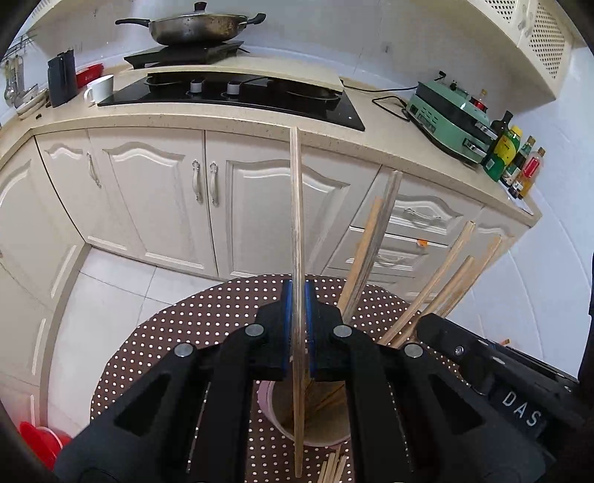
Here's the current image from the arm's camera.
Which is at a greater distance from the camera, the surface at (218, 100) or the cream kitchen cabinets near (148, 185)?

The cream kitchen cabinets near (148, 185).

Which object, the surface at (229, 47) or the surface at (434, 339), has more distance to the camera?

The surface at (229, 47).

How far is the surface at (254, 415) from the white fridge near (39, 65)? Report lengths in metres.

I can't answer that: there isn't a white fridge in the photo.

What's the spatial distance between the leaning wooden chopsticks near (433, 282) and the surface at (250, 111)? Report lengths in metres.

About 0.461 m.

